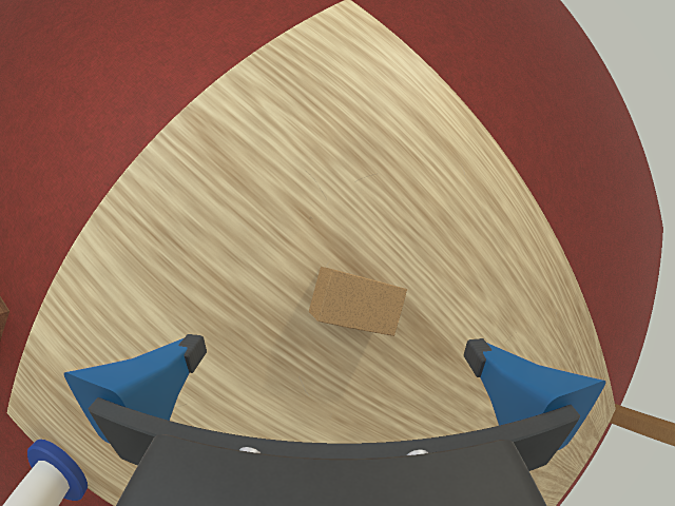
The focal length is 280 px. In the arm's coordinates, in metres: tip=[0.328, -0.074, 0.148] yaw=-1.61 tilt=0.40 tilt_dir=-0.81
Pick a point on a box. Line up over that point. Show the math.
Box: pixel (357, 302)
Spot straight below the gripper: (288, 295)
Error right in the picture ≈ 0.049 m
Error up in the picture ≈ -0.001 m
Picture right, in the arm's axes = (cos(yaw), sin(yaw)) = (cos(-1.61), sin(-1.61)) = (-0.039, -0.999)
Picture up, in the arm's axes = (-sin(yaw), cos(yaw)) = (0.999, -0.039)
Move = error right × picture right + error up × picture up = 0.049 × (-0.039, -0.999) + (-0.001) × (0.999, -0.039) = (-0.003, -0.049) m
Target = tip + move = (0.328, -0.074) + (-0.003, -0.049) = (0.325, -0.123) m
Distance to move = √((-0.003)² + (-0.049)²) = 0.049 m
Already lined up (within 0.02 m)? 0.049 ≥ 0.02, so no
